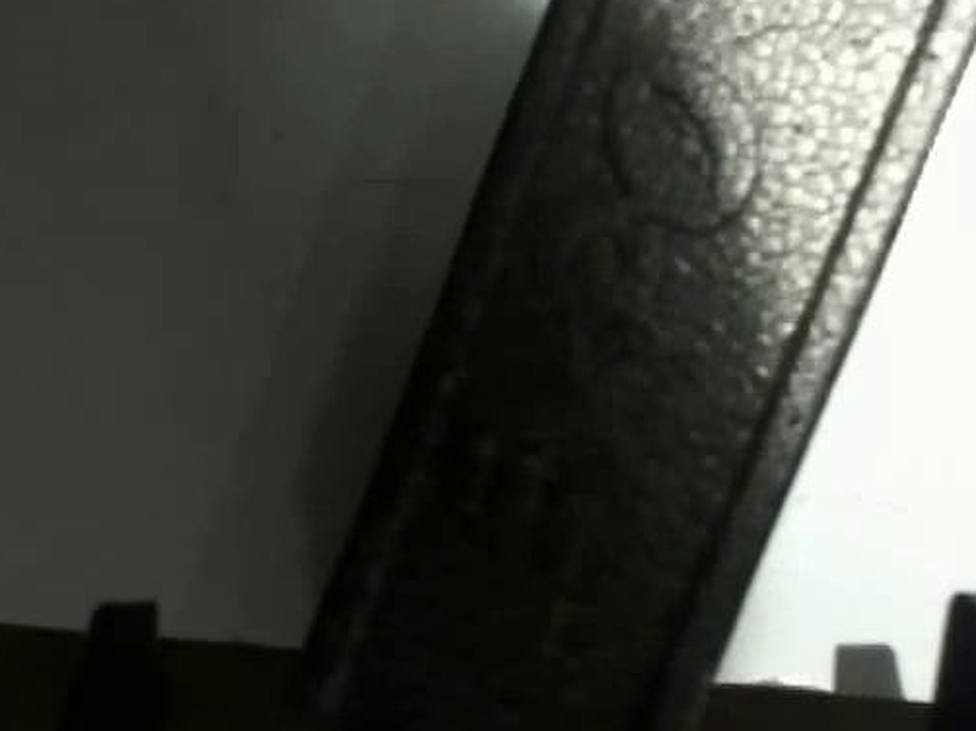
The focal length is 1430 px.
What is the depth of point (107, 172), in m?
0.235
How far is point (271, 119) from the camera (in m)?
0.225
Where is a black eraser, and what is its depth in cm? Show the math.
Position in the image: (652, 347)
Edge pixels: (453, 260), (820, 410)
Apparent size = √((820 - 453)² + (410 - 260)²) = 396 px
Physical size ≈ 5.0 cm
Distance = focal length × physical size / apparent size = 1430 × 5.0 / 396 = 18.1 cm
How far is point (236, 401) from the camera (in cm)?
22.7
